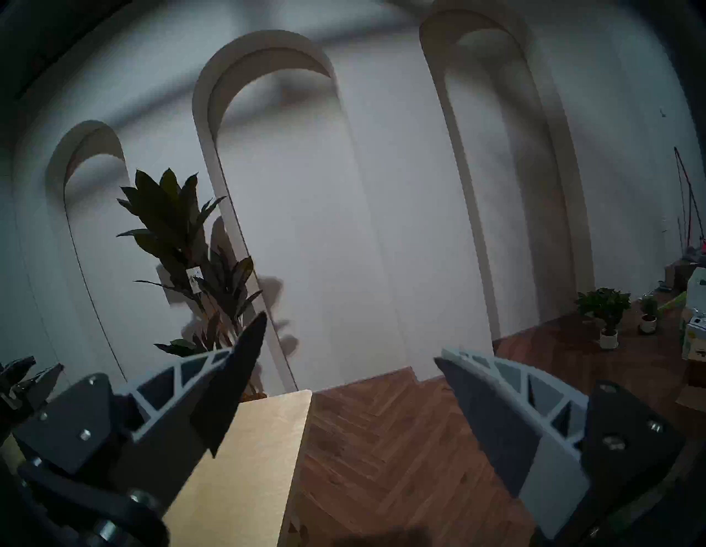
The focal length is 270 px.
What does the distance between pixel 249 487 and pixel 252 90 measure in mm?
1864

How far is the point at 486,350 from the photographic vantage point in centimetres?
157.9

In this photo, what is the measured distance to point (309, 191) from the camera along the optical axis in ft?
5.228

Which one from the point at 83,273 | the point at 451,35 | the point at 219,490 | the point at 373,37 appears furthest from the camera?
the point at 83,273

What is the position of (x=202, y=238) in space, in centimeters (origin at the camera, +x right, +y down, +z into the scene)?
(-80.6, -19.4, 141.8)

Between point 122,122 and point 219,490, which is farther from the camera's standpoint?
point 122,122

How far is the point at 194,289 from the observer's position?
130.0cm

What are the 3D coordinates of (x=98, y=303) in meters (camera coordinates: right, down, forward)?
(-1.801, 0.212, 1.656)

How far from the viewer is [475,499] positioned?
0.818 metres

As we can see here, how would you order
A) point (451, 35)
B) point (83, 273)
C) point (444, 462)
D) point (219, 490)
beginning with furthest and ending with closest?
point (83, 273) > point (451, 35) > point (444, 462) > point (219, 490)

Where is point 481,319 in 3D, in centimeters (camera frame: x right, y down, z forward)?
(77.9, 26.8, 154.4)

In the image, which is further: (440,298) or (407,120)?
(440,298)

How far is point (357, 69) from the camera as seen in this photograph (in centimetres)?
130.0

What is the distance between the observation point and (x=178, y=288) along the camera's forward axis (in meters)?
1.349

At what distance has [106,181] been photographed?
4.967ft

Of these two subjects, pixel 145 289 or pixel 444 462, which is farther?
pixel 145 289

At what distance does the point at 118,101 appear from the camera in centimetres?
127.3

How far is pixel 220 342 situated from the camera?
142.5 centimetres

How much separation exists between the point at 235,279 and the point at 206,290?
15.7cm

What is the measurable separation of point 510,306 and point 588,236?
0.673 meters

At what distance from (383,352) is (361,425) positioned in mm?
508

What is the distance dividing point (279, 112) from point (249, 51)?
432 mm

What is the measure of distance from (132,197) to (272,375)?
3.937 ft
